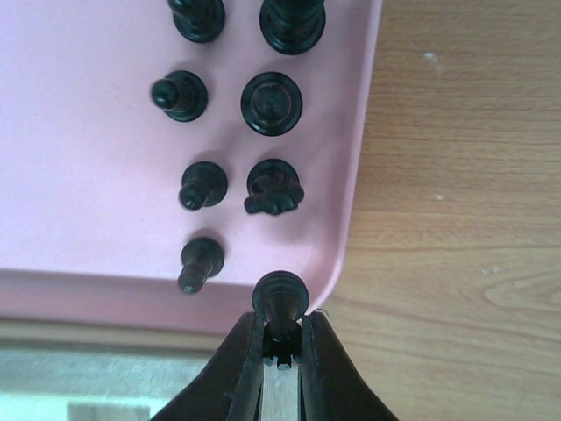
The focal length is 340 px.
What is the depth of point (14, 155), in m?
0.117
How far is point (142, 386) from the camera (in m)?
0.119
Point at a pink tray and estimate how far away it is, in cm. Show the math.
Position in the image: (96, 228)
Edges: (190, 43), (190, 330)
Apparent size = 330 − 43 = 287 px
Physical size ≈ 9.8 cm
Distance = focal length × physical size ÷ apparent size = 340 × 9.8 ÷ 287 = 11.6 cm
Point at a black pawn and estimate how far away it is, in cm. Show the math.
Position in the image: (199, 19)
Edges: (174, 21), (224, 21)
Apparent size = 224 − 174 = 50 px
Physical size ≈ 1.4 cm
Distance = focal length × physical size ÷ apparent size = 340 × 1.4 ÷ 50 = 9.5 cm
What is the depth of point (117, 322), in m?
0.125
